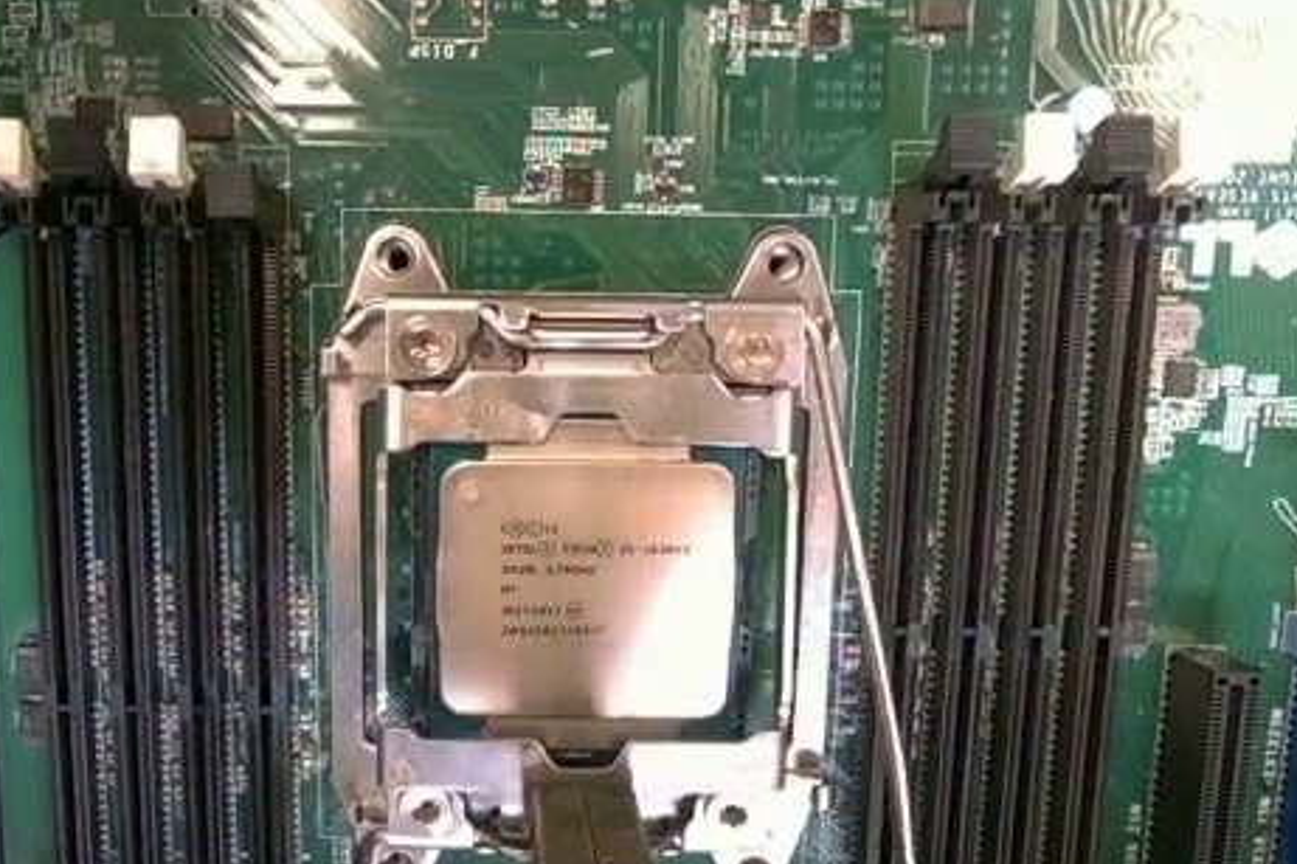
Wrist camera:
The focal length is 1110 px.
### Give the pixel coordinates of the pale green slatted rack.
Not visible

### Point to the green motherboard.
(727, 74)

